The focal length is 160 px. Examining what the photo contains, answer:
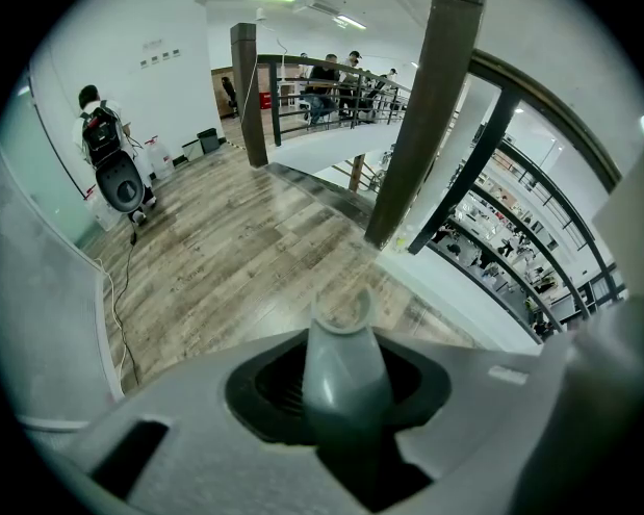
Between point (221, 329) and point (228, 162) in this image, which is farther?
point (228, 162)

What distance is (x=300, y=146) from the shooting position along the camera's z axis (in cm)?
168.2

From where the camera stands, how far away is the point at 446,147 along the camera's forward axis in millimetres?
484

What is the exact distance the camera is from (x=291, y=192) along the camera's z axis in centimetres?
124.8

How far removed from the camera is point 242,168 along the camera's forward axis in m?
1.50

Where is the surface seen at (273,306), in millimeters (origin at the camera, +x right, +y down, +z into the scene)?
(-248, 248, 764)

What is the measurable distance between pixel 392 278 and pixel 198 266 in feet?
3.93

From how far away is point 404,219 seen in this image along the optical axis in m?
0.80

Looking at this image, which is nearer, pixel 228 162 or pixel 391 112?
pixel 228 162

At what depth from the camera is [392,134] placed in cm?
306.8

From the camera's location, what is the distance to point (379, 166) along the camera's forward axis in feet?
14.37

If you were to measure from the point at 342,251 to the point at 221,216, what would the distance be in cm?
95.7

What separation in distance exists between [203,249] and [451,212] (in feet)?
4.65

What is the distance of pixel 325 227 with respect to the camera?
1053 millimetres

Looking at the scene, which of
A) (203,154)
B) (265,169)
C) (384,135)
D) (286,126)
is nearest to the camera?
(265,169)

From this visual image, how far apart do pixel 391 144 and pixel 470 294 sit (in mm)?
4191

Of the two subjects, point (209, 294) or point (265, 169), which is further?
point (265, 169)

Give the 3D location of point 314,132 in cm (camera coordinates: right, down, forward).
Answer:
(-12.8, -186.3, 196.5)

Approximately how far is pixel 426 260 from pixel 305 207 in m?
0.91

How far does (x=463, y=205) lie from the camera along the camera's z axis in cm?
452.2

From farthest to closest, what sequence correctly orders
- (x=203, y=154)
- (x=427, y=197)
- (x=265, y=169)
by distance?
(x=203, y=154) → (x=265, y=169) → (x=427, y=197)

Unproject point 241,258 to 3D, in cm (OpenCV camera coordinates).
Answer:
(-48.6, 0.8, 90.1)

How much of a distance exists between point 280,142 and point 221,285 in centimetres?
163.2
